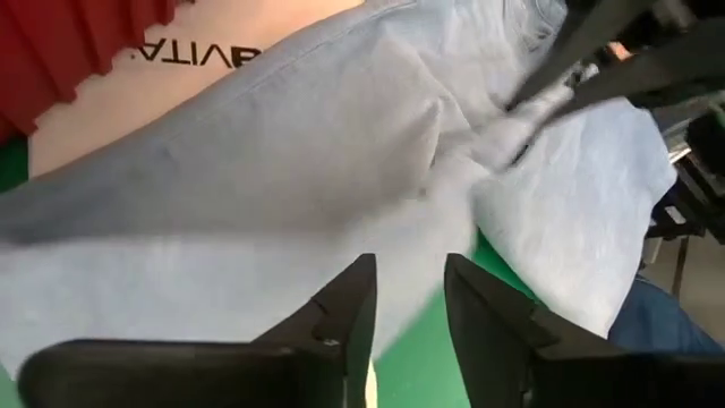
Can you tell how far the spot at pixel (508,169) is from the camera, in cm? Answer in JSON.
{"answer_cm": 40.4}
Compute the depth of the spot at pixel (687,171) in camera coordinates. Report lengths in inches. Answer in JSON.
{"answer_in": 24.3}
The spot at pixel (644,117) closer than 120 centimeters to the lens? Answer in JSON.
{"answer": true}
